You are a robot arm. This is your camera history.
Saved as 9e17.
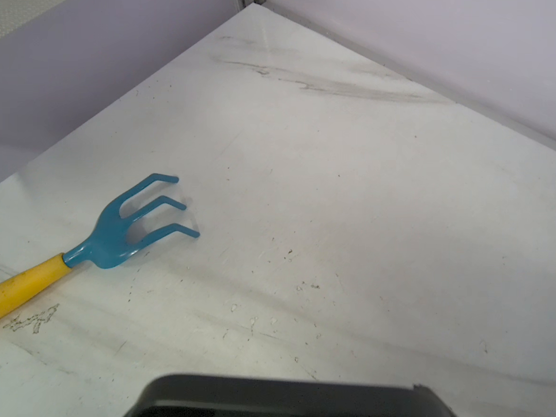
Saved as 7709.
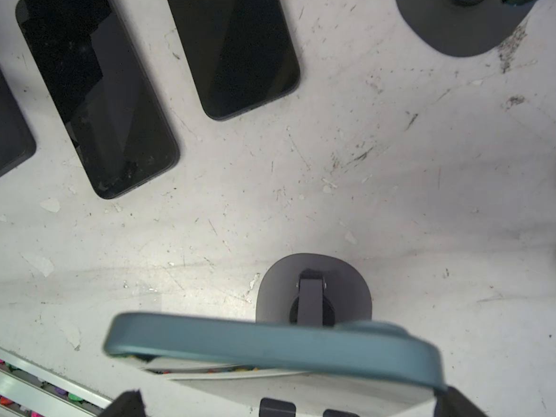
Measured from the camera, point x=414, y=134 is 21.2 cm away.
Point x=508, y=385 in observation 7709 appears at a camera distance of 20.9 cm.
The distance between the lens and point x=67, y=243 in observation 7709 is 25.4 cm.
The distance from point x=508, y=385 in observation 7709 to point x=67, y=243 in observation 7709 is 33.9 cm.
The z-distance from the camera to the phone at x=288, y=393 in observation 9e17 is 6.3 cm.
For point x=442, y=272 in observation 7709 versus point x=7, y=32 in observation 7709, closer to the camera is point x=442, y=272 in observation 7709.
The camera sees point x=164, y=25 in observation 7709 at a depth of 23.4 cm.
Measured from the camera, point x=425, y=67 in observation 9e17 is 36.3 cm away.
